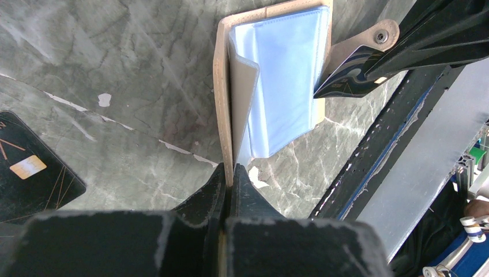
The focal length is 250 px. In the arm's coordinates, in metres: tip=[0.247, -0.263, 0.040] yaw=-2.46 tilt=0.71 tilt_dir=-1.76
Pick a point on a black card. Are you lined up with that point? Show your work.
Black card: pixel (41, 184)
Going straight down, the gripper lands at: (209, 147)
Error right in the image ≈ -0.093 m
Error up in the image ≈ 0.006 m (measured in the arm's xy plane; from this camera angle, the point appears below the landing spot)
Image right, in the arm's axes = (cos(yaw), sin(yaw)) = (cos(-2.46), sin(-2.46)) = (-0.777, -0.630)
Image up, in the arm's axes = (-sin(yaw), cos(yaw)) = (0.630, -0.777)
Move = error right × image right + error up × image up = -0.093 × (-0.777, -0.630) + 0.006 × (0.630, -0.777) = (0.076, 0.054) m
Goal = tip + move = (0.247, -0.263) + (0.076, 0.054) = (0.323, -0.209) m
Distance to move = √(0.076² + 0.054²) = 0.093 m
Lined up (within 0.02 m)? 0.093 ≥ 0.02, so no
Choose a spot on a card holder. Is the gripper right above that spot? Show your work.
Card holder: pixel (277, 49)
Going straight down, the gripper lands at: (209, 147)
Error right in the image ≈ 0.045 m
Error up in the image ≈ 0.064 m
Image right, in the arm's axes = (cos(yaw), sin(yaw)) = (cos(-2.46), sin(-2.46)) = (-0.777, -0.630)
Image up, in the arm's axes = (-sin(yaw), cos(yaw)) = (0.630, -0.777)
Move = error right × image right + error up × image up = 0.045 × (-0.777, -0.630) + 0.064 × (0.630, -0.777) = (0.005, -0.078) m
Goal = tip + move = (0.247, -0.263) + (0.005, -0.078) = (0.252, -0.341) m
Distance to move = √(0.005² + (-0.078)²) = 0.078 m
Lined up (within 0.02 m)? 0.078 ≥ 0.02, so no
